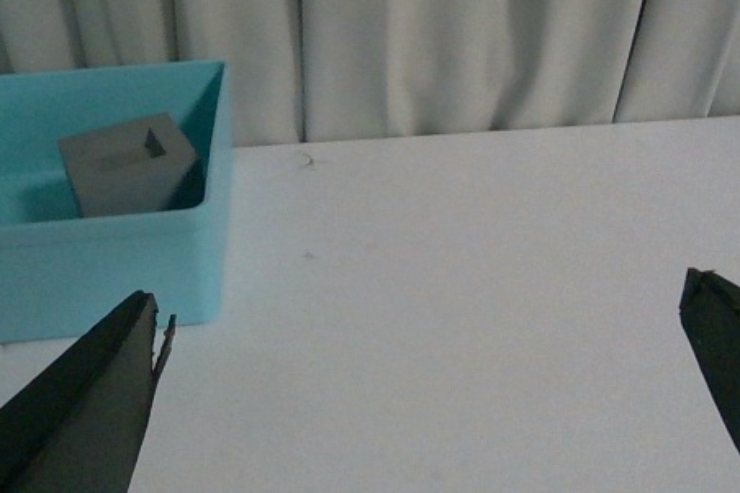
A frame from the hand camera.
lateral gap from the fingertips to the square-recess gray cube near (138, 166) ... 0.16 metres to the left
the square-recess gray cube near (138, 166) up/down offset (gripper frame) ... 0.18 metres down
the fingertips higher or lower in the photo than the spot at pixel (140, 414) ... higher
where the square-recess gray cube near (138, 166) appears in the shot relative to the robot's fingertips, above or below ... above
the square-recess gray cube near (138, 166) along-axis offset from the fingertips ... 0.32 metres
